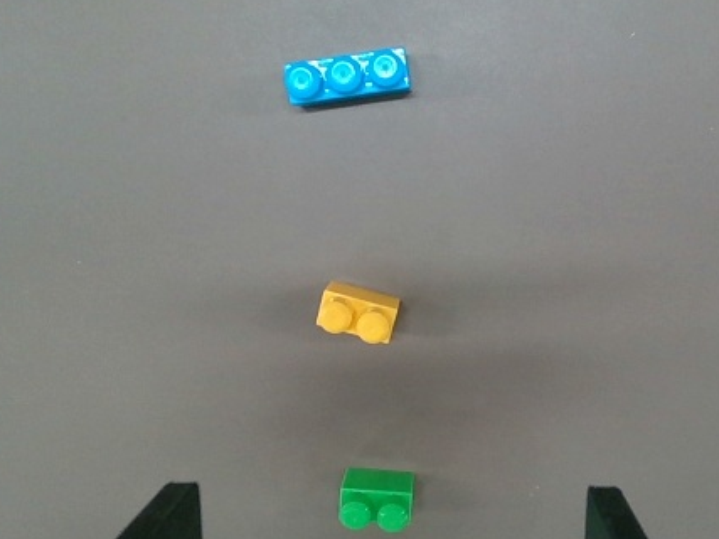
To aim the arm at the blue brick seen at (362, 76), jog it 47 millimetres left and 166 millimetres up.
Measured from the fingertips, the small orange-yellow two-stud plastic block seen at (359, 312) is 371 millimetres away.
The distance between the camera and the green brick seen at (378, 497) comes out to 566 millimetres.
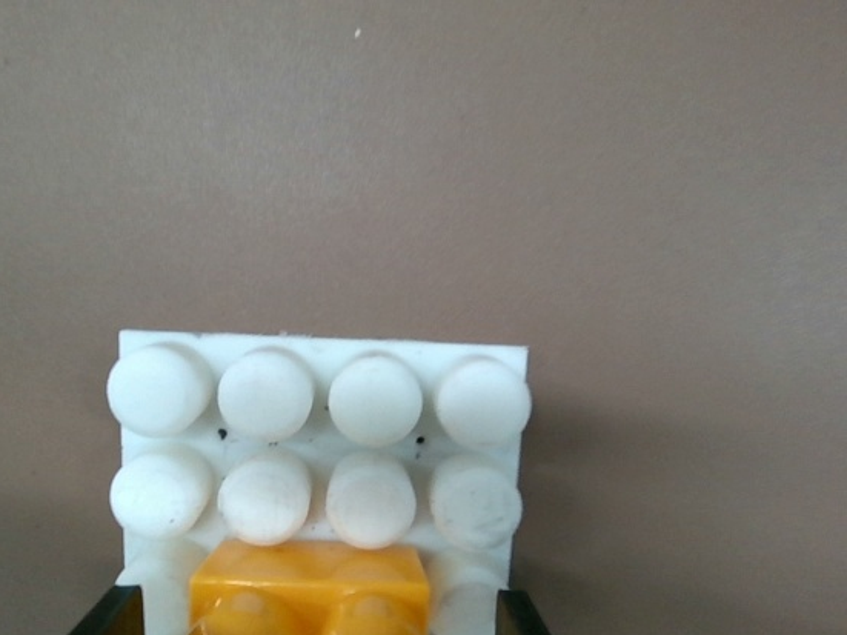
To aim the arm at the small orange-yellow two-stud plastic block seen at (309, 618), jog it 3 millimetres left and 1 millimetre down.
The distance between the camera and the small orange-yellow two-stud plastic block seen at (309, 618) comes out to 156 millimetres.
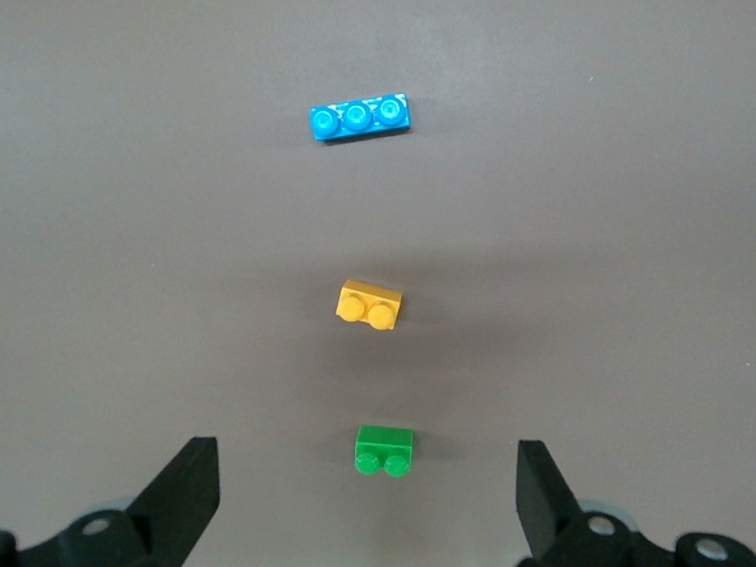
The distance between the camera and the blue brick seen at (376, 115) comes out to 476 millimetres.
